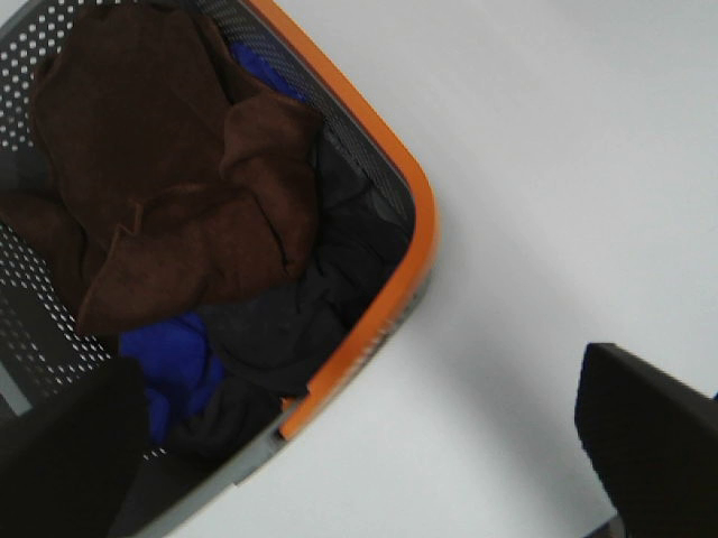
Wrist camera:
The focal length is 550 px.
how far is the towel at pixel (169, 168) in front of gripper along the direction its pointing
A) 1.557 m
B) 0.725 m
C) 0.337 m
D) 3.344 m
C
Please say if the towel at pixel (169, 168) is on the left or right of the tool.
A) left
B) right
A
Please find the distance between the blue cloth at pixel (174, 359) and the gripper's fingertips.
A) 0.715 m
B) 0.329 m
B
